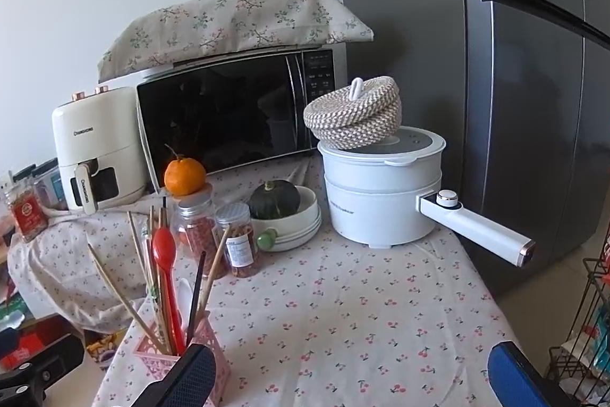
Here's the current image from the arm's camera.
If you cropped rows off the top of the photo one at a time, which of the woven lid or the dark squash would disappear first?
Answer: The woven lid.
Which border of the image, left or right, is farther from the orange at 184,177?
Answer: Right.
If a tool sweeps the woven lid rightward in the camera image, does the woven lid get closer to the orange at 184,177?
Answer: No.
